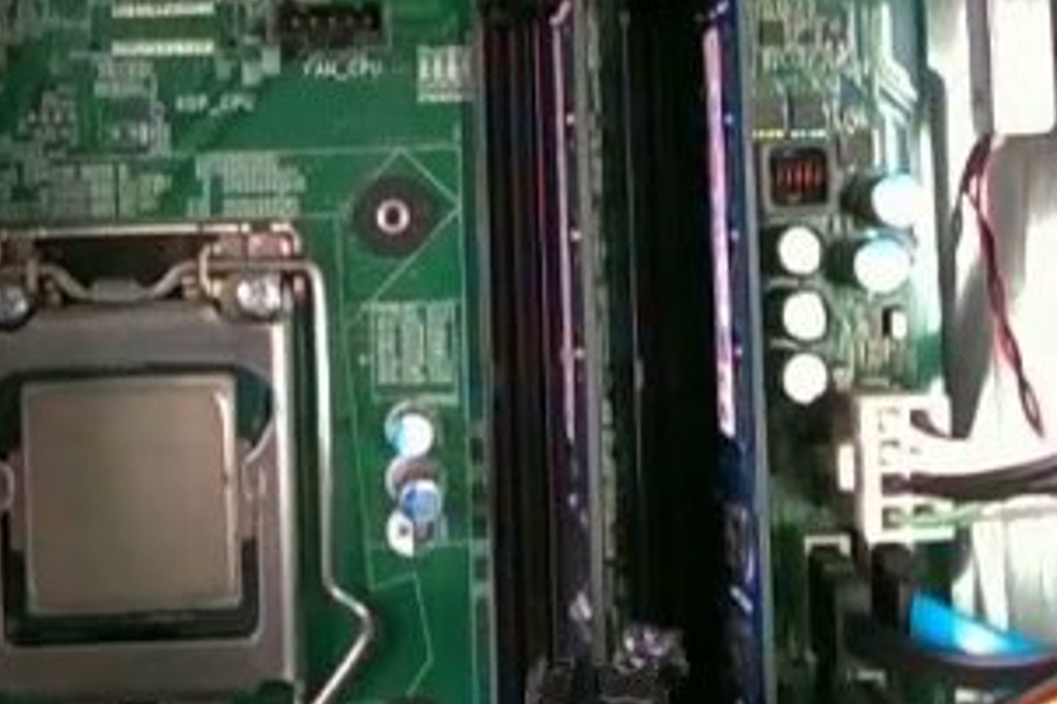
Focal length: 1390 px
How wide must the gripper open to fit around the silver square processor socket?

3.1 centimetres

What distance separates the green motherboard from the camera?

20.1 centimetres

